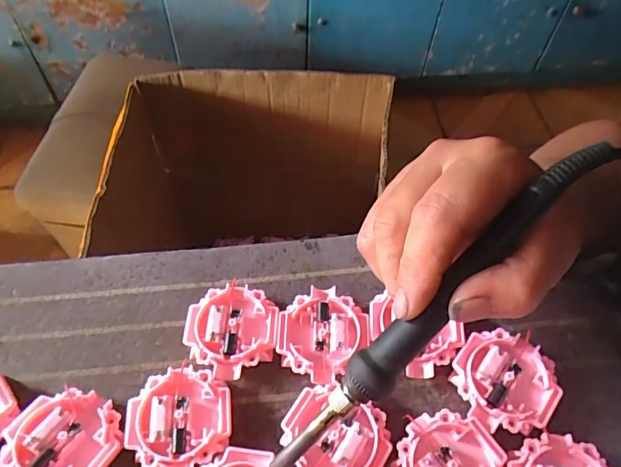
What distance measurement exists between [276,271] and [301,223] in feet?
2.20

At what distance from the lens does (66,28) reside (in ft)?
3.56

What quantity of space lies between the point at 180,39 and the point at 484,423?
117.1 cm

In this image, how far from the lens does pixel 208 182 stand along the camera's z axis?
86.2 cm

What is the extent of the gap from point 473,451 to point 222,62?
123.9 centimetres

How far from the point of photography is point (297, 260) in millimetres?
308

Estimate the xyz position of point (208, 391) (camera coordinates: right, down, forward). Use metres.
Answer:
(-0.055, 0.084, 0.249)

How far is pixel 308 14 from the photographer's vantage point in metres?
1.10

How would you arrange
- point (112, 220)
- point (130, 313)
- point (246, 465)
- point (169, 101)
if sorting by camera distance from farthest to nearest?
1. point (112, 220)
2. point (169, 101)
3. point (130, 313)
4. point (246, 465)

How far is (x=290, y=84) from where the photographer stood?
694mm

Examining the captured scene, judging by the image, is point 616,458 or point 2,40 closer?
point 616,458

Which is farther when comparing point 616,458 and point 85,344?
point 85,344

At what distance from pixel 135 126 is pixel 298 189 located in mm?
310

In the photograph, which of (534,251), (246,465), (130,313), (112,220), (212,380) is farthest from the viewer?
(112,220)

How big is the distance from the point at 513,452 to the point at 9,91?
4.545 feet

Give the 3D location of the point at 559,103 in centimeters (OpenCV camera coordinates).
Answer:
(78.0, -40.6, 146.3)

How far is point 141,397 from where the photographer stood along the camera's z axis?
0.811ft

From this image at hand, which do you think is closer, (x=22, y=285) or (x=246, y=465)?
(x=246, y=465)

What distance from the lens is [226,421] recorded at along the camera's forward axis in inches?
9.48

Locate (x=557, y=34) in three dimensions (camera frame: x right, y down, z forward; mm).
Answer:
(707, -570, 1339)

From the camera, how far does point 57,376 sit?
0.27m

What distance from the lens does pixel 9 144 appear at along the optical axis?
131.4cm

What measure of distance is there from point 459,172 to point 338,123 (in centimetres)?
60.4
